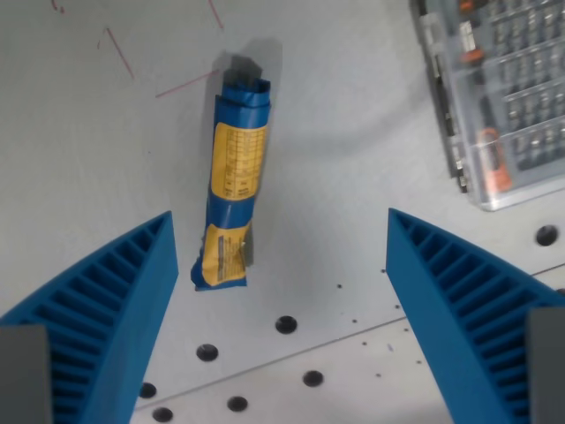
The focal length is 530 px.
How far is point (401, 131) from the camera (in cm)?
36.6
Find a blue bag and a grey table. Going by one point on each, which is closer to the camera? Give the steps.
Blue bag: pixel (234, 180), depth ≈ 33.9 cm
Grey table: pixel (353, 159), depth ≈ 37.3 cm
Depths: 33.9 < 37.3
Answer: blue bag
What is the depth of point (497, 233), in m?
0.405
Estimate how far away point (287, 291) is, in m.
0.421
